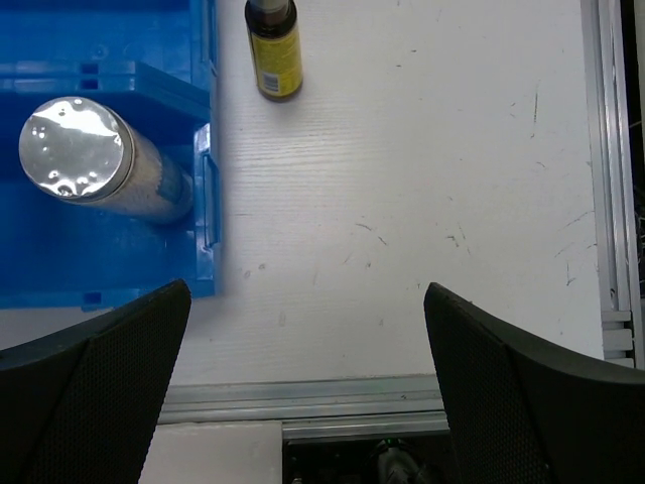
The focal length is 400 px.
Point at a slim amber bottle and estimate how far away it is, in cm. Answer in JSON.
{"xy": [272, 19], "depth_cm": 26.3}
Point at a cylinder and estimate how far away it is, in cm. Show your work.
Pixel: (84, 156)
Edges: (88, 205), (128, 125)
Size in the image = √((128 − 88)² + (205 − 125)²) = 89 px
Real size ≈ 5.1 cm
Distance = focal length × real size / size in the image = 400 × 5.1 / 89 = 22.9 cm
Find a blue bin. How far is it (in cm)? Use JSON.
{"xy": [75, 262], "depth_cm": 35.8}
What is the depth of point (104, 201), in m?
0.23
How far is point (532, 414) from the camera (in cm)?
7.4
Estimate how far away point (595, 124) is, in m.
0.39
